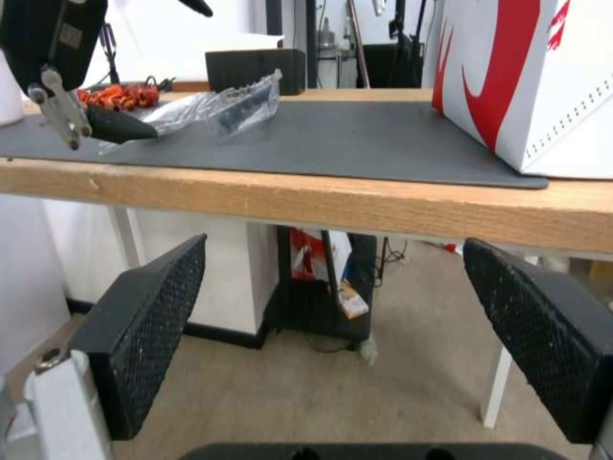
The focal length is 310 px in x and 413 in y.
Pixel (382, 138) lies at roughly 13.0 in from the camera.
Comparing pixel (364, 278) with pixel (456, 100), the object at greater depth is pixel (364, 278).
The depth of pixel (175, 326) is 3.7 in.
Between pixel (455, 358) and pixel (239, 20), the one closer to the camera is pixel (239, 20).
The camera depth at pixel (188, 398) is 42.1 in.
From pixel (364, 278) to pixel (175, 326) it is 54.3 in.
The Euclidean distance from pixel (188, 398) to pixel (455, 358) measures 38.2 in.
